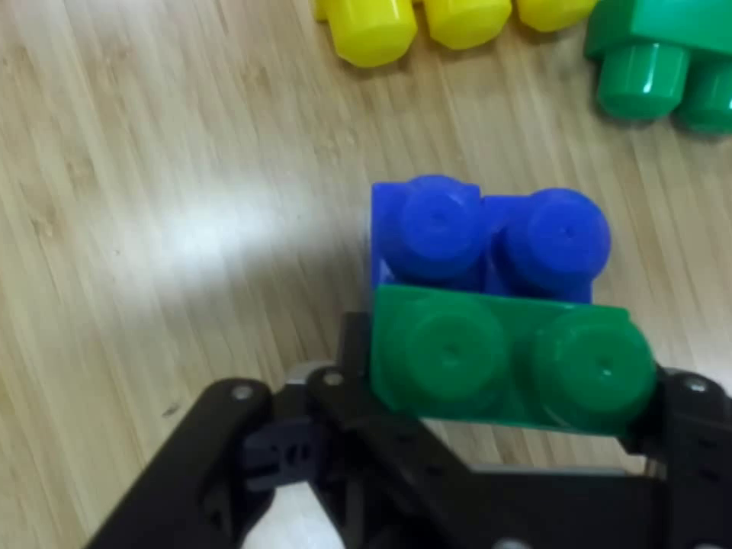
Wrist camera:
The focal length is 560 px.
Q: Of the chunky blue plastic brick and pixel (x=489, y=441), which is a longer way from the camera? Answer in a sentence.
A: That would be pixel (x=489, y=441).
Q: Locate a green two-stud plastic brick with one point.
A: (x=512, y=361)
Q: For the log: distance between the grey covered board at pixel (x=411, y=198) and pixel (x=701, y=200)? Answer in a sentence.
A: I can't see the grey covered board here.
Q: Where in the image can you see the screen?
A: This image doesn't seem to have a screen in it.
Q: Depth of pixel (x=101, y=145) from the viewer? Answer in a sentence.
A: It's roughly 18.8cm from the lens.
